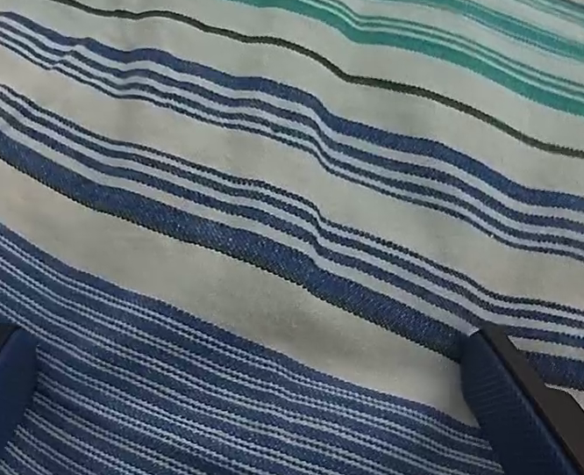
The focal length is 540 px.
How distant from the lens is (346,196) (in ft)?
0.449

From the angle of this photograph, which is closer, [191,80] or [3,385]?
[3,385]

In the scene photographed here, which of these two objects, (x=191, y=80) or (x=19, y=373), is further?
(x=191, y=80)

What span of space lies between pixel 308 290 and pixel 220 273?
0.069 ft

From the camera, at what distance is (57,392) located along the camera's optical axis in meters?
0.115

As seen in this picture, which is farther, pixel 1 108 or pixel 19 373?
pixel 1 108

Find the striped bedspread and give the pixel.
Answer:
[163,162]

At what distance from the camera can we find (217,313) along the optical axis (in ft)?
0.406

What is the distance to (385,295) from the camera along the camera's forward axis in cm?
12.6

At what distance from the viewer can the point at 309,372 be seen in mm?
121

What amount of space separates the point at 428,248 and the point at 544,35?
91mm

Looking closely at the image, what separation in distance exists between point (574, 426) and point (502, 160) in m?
0.080

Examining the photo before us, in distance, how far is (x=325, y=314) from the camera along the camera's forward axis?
124 mm

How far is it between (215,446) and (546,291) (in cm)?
9.0

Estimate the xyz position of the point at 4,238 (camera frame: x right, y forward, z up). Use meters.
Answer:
(-0.077, 0.131, -0.002)

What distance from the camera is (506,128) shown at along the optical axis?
145 millimetres

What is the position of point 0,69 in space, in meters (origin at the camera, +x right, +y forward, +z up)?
(-0.095, 0.151, 0.053)

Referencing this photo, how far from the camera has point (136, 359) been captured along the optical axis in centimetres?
12.0
